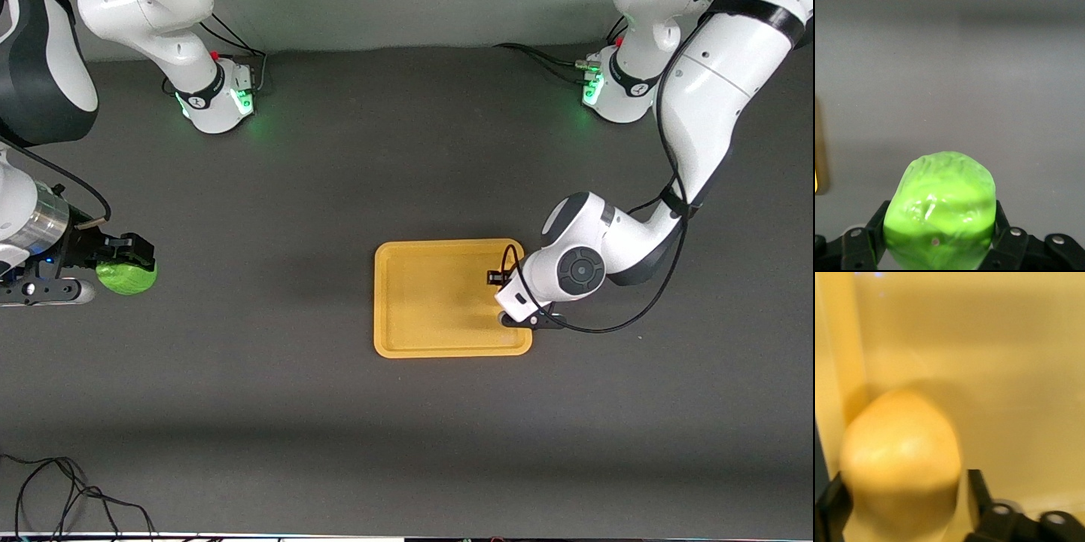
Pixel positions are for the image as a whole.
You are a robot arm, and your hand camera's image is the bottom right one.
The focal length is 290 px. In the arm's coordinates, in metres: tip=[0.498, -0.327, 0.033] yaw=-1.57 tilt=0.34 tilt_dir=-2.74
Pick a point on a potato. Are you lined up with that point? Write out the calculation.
Potato: at (900, 450)
Where the gripper would land: (910, 495)
Error right in the image ≈ -0.005 m
Error up in the image ≈ 0.043 m
Image right, in the arm's axes = (cos(yaw), sin(yaw)) = (cos(-1.57), sin(-1.57)) = (0.001, -1.000)
Image up, in the arm's axes = (-sin(yaw), cos(yaw)) = (1.000, 0.001)
Move = error right · image right + error up · image up = -0.005 · (0.001, -1.000) + 0.043 · (1.000, 0.001) = (0.043, 0.005) m
New position = tip + move = (0.498, -0.327) + (0.043, 0.005) = (0.541, -0.322) m
Distance to move = √(0.043² + 0.005²) = 0.043 m
Lined up (within 0.02 m)? 0.043 ≥ 0.02, so no
